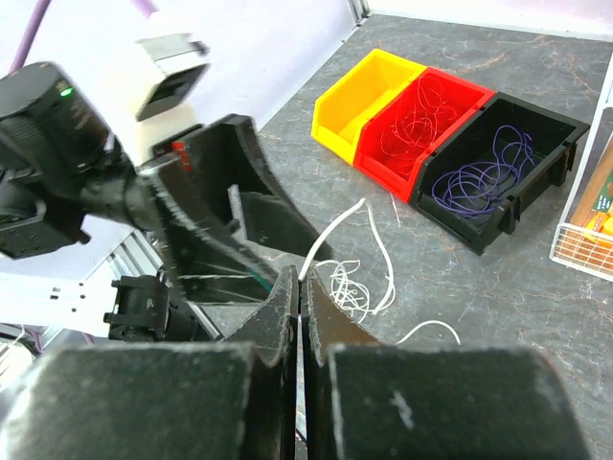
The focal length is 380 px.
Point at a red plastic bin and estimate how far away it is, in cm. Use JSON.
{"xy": [403, 134], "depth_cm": 58.5}
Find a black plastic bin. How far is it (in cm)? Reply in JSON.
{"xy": [554, 133], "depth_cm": 44.3}
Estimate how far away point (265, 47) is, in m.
0.794
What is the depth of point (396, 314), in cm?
47.3
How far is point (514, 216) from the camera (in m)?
0.434
